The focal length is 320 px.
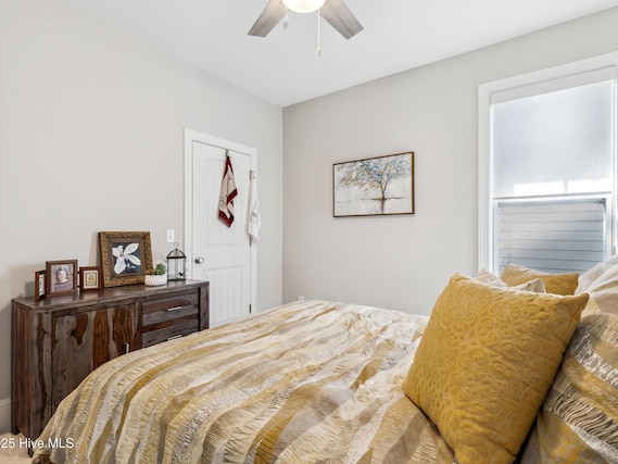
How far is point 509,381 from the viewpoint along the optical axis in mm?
694

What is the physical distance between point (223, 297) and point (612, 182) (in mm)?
3616

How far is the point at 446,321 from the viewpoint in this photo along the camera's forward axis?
94cm

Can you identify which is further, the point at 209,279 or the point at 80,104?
the point at 209,279

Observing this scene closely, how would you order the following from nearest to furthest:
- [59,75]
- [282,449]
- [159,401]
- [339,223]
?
[282,449]
[159,401]
[59,75]
[339,223]

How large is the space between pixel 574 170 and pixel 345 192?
2.10 metres

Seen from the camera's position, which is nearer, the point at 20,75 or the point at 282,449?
the point at 282,449

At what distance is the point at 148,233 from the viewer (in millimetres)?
2818

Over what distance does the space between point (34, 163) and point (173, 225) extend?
3.57 ft

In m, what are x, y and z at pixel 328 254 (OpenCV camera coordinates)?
(0.25, 0.28, 3.89)

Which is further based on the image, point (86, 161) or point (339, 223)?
point (339, 223)

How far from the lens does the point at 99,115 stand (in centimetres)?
259

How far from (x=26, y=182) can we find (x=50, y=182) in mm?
131

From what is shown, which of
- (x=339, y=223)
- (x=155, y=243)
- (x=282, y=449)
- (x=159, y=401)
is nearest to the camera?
(x=282, y=449)

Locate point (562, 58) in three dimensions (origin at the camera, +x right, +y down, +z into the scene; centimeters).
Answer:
(204, -140, 248)

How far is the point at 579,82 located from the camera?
2402 mm

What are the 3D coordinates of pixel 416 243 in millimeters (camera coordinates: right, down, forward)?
(1103, 122, 3204)

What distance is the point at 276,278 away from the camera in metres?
4.24

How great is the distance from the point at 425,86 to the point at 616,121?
61.4 inches

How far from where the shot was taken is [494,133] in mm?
2807

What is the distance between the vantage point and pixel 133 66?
2.80 meters

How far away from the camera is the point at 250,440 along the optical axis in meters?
0.85

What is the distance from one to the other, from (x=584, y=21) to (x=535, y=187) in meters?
1.30
